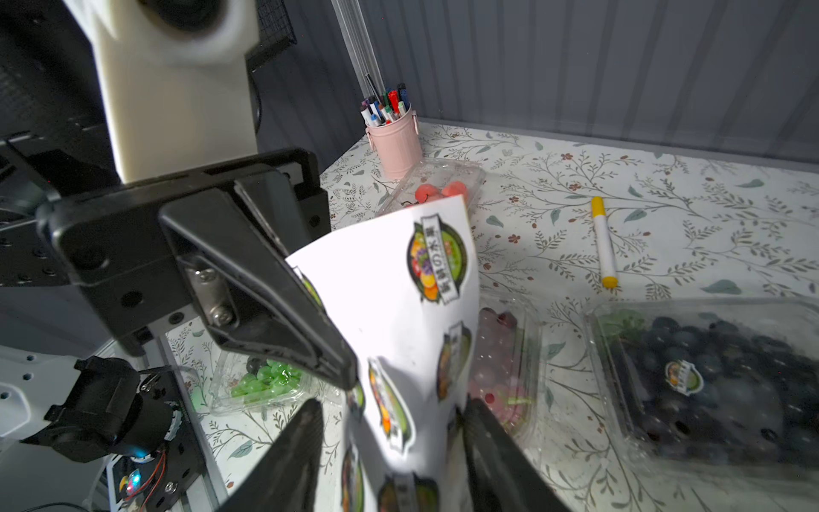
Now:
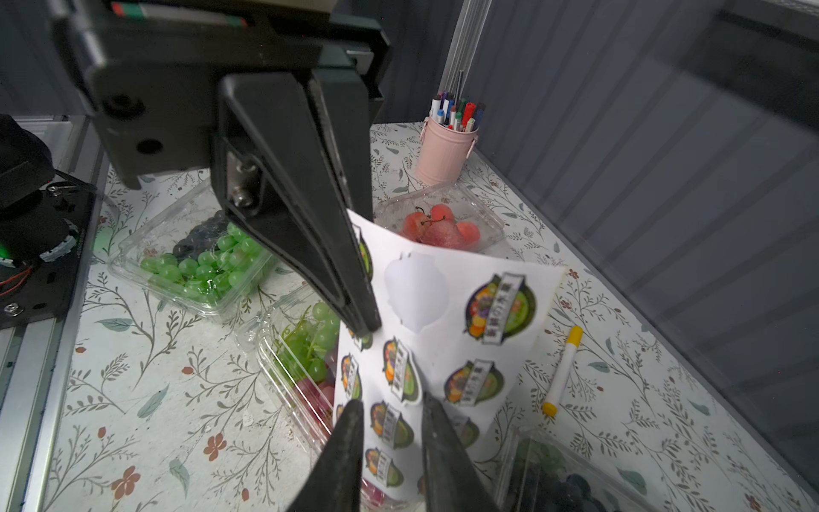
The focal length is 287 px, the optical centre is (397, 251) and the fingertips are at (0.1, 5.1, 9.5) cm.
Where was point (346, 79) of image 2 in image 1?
[268, 176]
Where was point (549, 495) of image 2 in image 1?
[644, 349]
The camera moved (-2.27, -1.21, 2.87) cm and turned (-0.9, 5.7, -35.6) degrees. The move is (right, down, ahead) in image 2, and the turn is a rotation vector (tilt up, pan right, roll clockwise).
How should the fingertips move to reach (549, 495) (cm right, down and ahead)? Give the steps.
Match in image 1: (644, 349)
Lens distortion: small, but non-square pixels can throw off triangulation
Depth ≈ 23.4 cm
Right of the camera ≈ 12.5 cm
Down from the camera ≈ 18.6 cm
From the fingertips = (right, down, depth) - fingertips = (12.5, 18.6, 23.4) - (0.1, 5.1, 9.5) = (12.4, 13.5, 13.9) cm
Between the fingers? no
